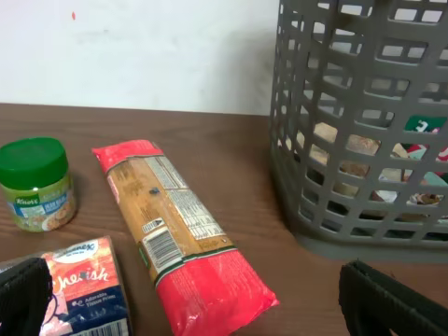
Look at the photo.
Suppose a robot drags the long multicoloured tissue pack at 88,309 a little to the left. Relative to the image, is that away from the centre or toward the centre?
Away from the centre

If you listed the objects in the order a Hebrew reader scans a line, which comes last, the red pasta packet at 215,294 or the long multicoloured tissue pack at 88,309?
The long multicoloured tissue pack

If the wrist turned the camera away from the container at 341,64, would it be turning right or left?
Left

